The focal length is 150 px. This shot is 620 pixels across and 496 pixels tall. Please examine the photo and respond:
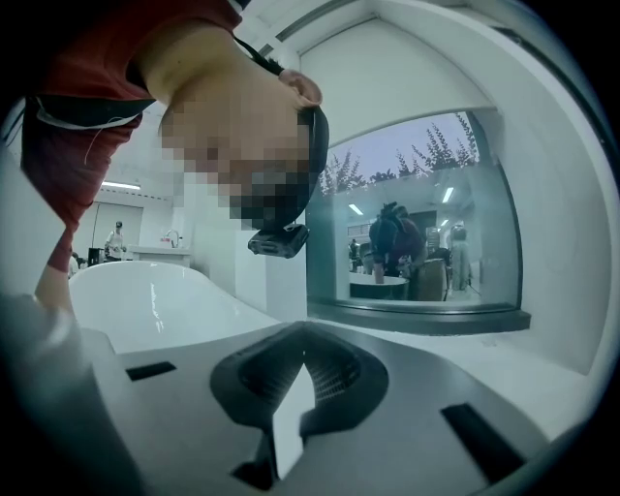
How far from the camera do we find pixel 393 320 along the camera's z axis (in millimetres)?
434

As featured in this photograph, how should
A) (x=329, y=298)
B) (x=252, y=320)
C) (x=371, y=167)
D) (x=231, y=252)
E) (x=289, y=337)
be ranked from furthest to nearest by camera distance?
(x=231, y=252), (x=329, y=298), (x=371, y=167), (x=252, y=320), (x=289, y=337)

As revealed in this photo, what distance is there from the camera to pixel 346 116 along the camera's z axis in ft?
1.46

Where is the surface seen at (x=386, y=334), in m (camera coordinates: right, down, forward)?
(0.257, 0.281, 0.412)

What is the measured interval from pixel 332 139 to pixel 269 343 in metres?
0.64

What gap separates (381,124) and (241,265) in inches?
27.36

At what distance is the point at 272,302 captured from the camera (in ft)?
1.44

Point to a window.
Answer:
(417,232)

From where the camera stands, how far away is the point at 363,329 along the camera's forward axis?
473mm

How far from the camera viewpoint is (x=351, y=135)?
17.09 inches

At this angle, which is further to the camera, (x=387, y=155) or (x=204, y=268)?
(x=204, y=268)

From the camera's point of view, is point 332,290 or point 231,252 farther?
point 231,252

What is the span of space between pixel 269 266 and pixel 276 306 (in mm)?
131

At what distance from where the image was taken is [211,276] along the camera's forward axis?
43.01 inches

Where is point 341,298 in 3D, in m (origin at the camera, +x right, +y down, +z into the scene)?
(0.176, 0.261, 0.750)

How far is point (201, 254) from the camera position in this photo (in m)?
1.27

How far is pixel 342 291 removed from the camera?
0.74 meters

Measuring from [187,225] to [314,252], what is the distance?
170.5 centimetres
